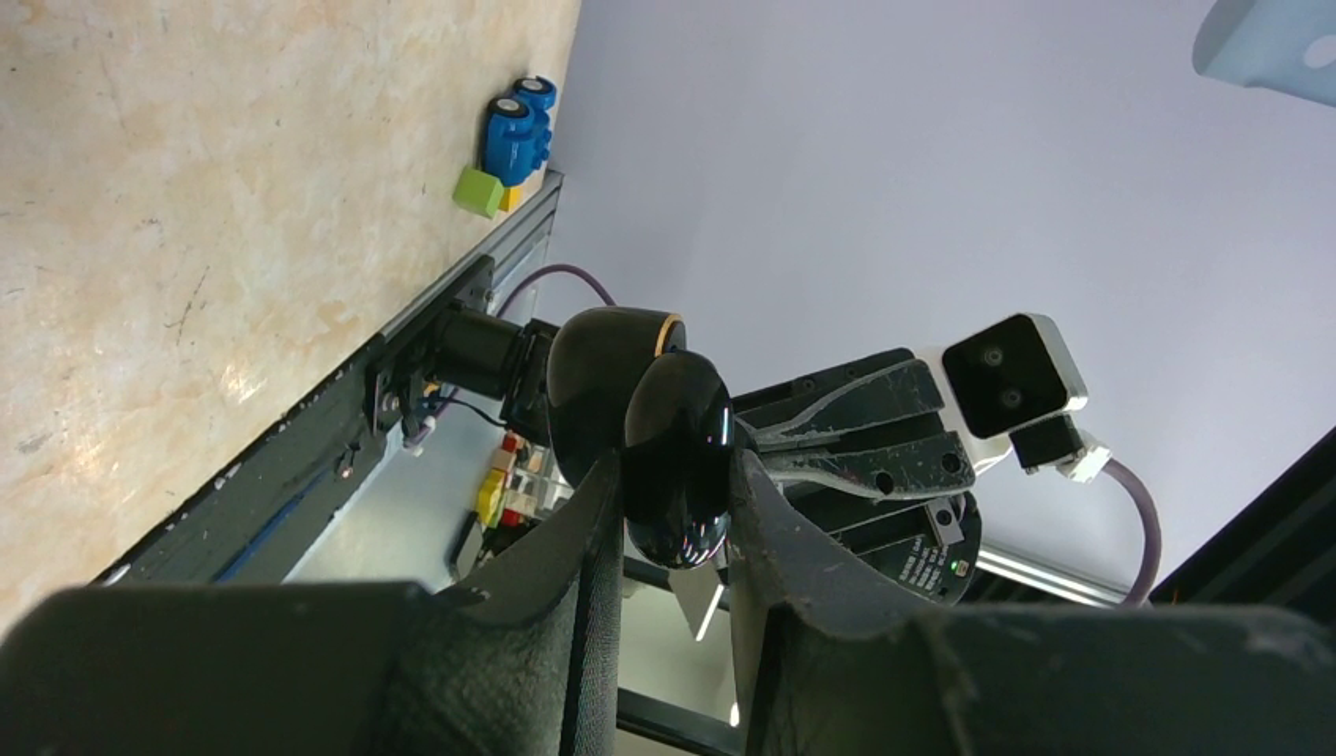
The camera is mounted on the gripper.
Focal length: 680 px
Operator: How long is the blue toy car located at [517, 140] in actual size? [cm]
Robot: 8.8 cm
